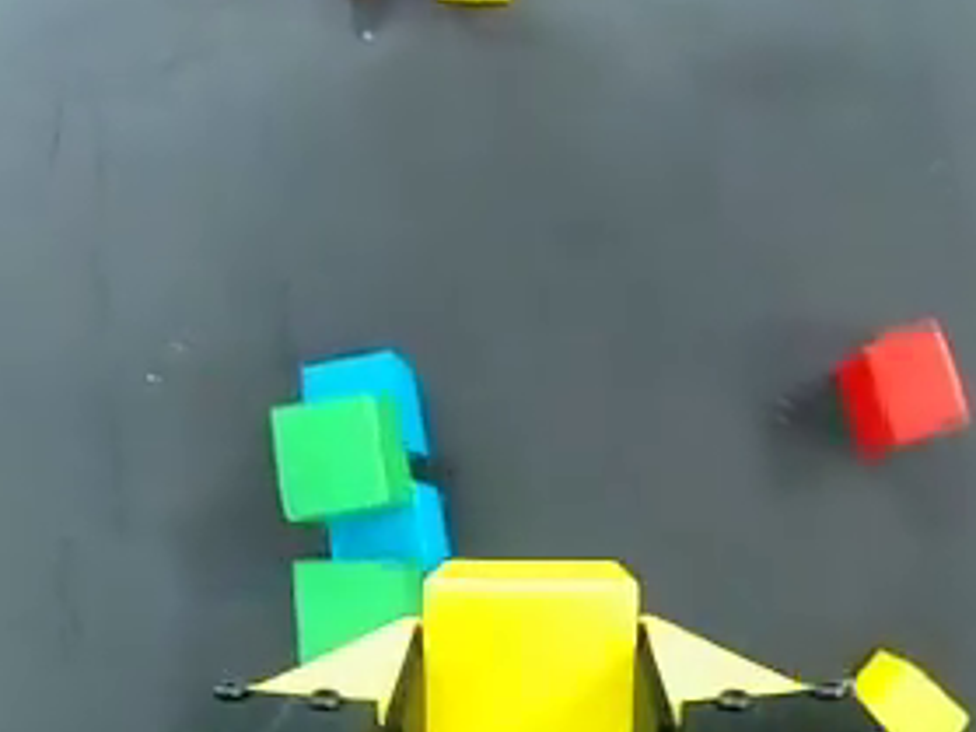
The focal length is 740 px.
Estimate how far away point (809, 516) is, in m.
0.229
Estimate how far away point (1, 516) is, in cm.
25.5
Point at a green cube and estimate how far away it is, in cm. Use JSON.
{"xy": [341, 453], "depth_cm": 18.8}
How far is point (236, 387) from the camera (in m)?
0.259
